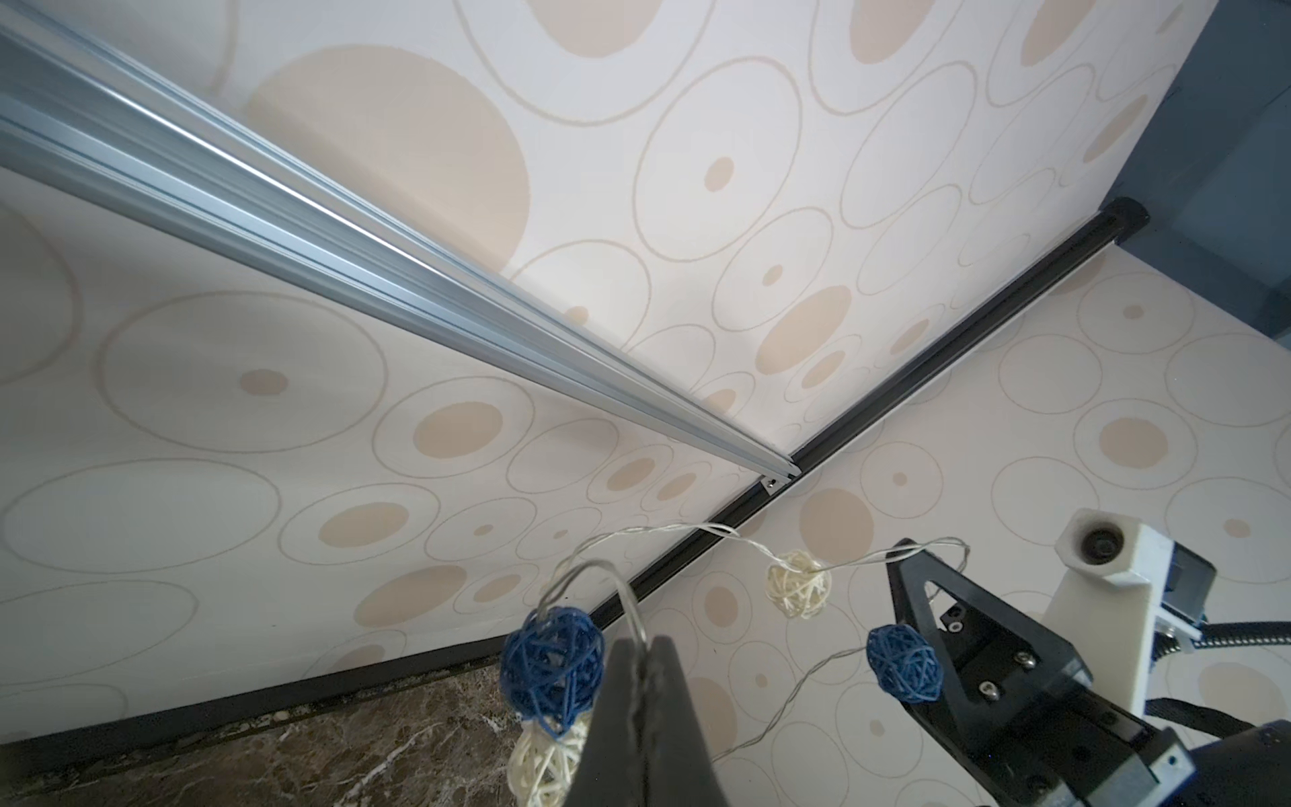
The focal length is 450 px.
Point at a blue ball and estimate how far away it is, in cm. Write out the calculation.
Location: (903, 662)
Endpoints: (877, 676), (934, 652)
Apparent span = √((934 − 877)² + (676 − 652)²) = 62 px
True span ≈ 2.6 cm
Distance from the camera = focal length × true span ÷ apparent span = 450 × 2.6 ÷ 62 = 18.9 cm
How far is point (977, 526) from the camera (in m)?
0.601
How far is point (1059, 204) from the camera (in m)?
0.505
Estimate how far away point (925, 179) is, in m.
0.343
